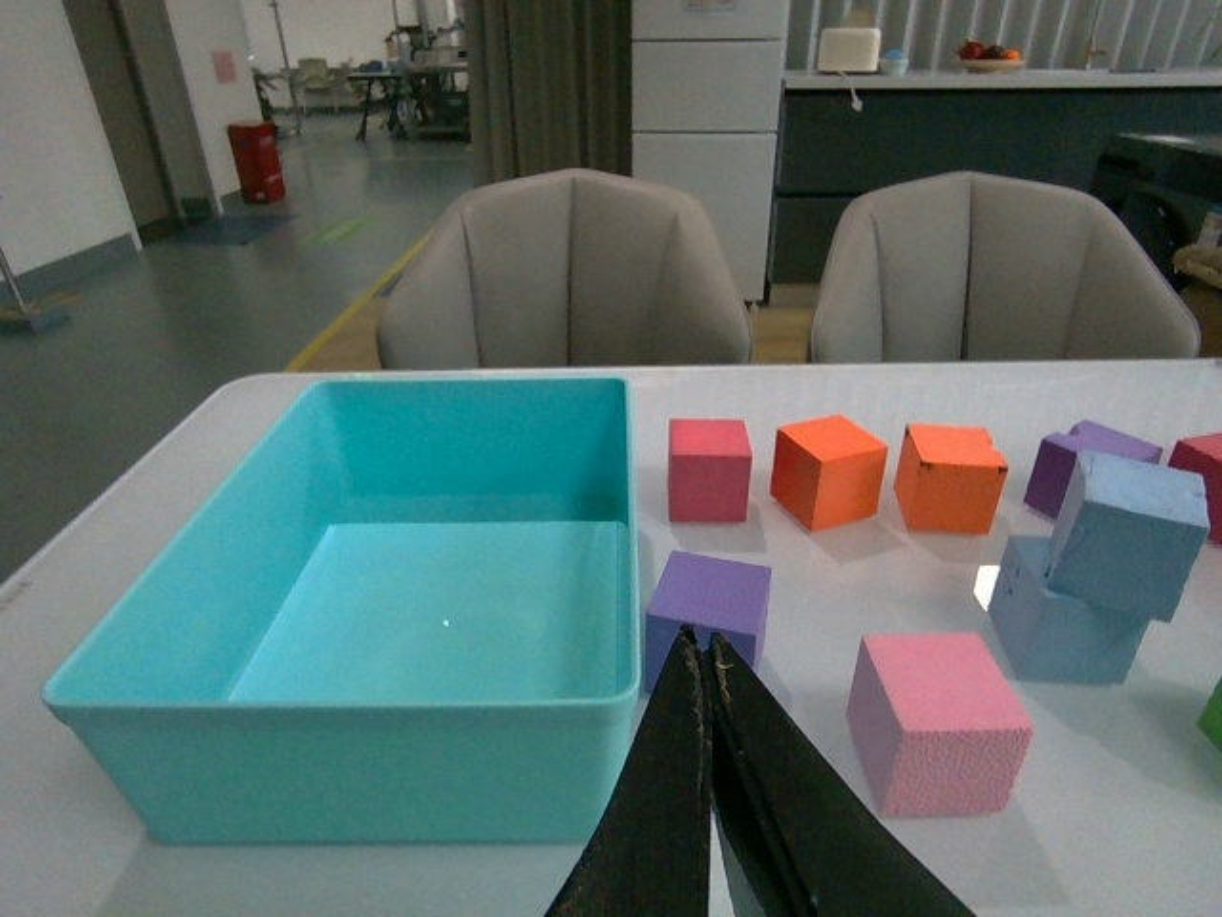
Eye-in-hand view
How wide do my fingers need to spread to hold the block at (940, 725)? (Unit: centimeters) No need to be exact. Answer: 9 cm
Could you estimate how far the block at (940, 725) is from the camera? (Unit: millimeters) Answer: 329 mm
